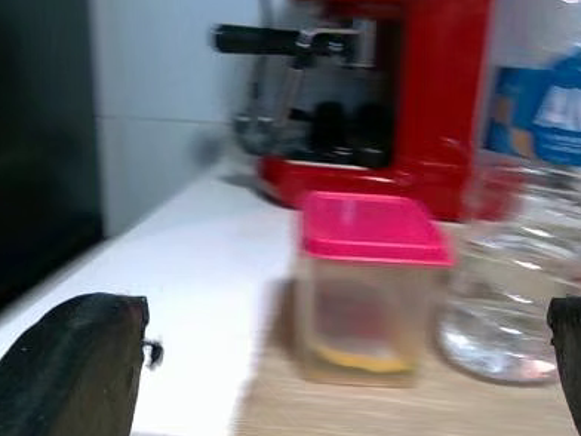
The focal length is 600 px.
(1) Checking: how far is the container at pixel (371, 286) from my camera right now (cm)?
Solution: 24.2 cm
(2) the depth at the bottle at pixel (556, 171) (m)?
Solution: 0.235 m
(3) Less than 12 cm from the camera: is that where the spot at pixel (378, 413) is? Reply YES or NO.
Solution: NO
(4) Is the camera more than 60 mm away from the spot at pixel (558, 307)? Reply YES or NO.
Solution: YES
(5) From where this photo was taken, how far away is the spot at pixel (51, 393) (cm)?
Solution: 6.7 cm
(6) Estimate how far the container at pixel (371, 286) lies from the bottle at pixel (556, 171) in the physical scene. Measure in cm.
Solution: 8.6 cm
